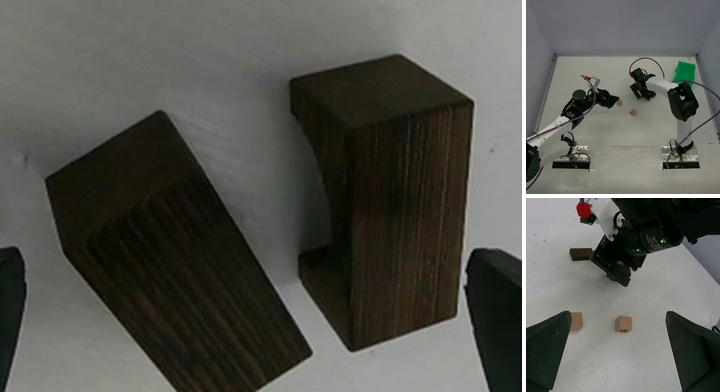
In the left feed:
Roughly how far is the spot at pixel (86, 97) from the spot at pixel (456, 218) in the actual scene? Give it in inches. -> 3.3 in
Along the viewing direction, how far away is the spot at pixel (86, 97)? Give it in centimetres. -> 15.0 cm
